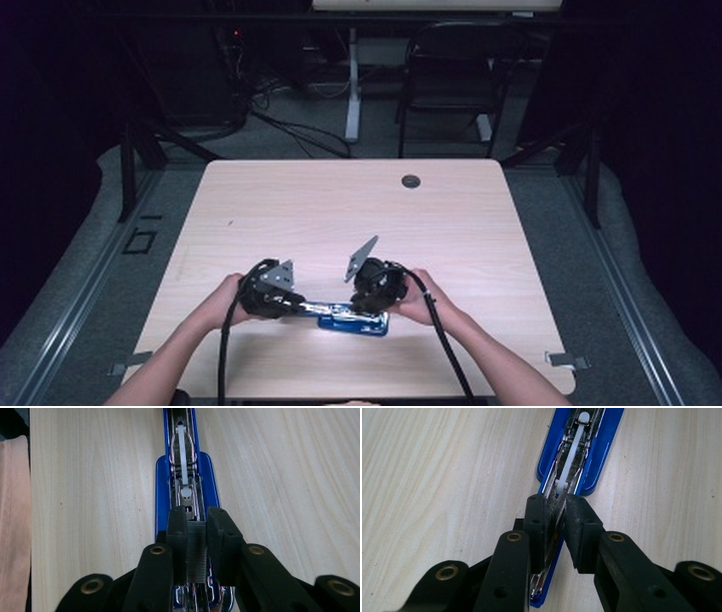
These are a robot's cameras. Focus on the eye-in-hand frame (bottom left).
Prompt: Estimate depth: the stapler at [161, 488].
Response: About 15.3 centimetres.

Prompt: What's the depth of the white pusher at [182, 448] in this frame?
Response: 13.9 centimetres from the camera.

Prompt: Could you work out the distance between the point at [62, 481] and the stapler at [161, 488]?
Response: Looks like 10.0 centimetres.

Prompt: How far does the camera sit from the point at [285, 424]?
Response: Roughly 17.2 centimetres.

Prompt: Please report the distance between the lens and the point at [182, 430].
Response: Approximately 14.1 centimetres.

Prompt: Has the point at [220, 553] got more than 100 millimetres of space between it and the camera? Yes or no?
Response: no

